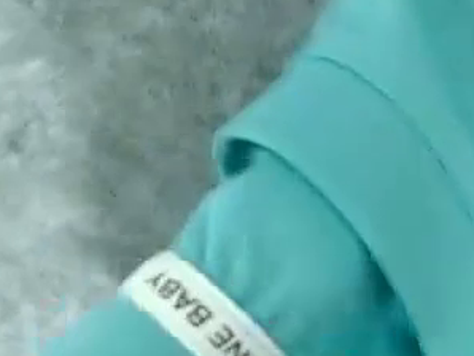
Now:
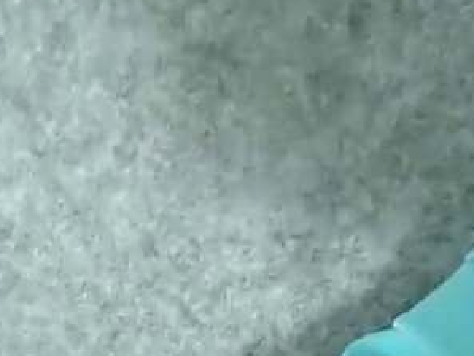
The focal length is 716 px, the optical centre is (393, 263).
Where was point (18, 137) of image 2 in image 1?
out of view
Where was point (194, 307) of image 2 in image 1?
out of view
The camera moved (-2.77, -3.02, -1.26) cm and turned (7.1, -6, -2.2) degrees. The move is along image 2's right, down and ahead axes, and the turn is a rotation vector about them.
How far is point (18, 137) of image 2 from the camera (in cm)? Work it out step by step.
In image 1: out of view, so can't triangulate
Depth by eye ~ 16.7 cm
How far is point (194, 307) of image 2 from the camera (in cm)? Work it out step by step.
In image 1: out of view, so can't triangulate
Depth by eye ~ 17.2 cm
